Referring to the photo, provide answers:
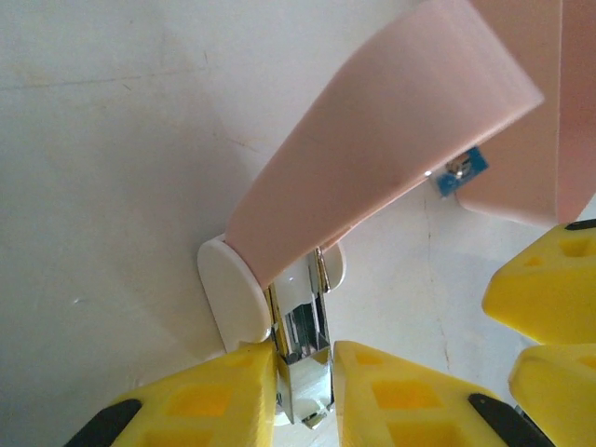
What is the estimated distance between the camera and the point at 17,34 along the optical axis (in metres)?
0.063

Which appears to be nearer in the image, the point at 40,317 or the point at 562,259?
the point at 40,317

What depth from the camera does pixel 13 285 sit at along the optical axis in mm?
67

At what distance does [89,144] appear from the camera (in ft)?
0.238

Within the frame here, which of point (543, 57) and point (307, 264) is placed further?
point (543, 57)

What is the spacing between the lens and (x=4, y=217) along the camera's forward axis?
0.065m

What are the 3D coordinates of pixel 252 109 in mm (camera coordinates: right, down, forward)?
(-12, -30, 97)

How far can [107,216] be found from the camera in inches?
3.01

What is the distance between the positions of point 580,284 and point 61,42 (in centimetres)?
14.1

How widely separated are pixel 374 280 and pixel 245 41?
3.76 inches

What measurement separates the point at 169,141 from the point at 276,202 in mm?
37

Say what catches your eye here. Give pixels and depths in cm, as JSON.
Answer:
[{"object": "pink lid", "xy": [372, 157], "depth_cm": 4.6}]

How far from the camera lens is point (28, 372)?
2.77 inches

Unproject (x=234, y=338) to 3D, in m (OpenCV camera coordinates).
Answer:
(-0.016, 0.029, 0.091)

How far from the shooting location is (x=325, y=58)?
0.366ft

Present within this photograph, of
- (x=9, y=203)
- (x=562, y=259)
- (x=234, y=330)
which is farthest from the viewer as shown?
(x=562, y=259)

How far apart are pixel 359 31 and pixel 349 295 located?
0.091 m

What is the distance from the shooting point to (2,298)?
6.6 centimetres
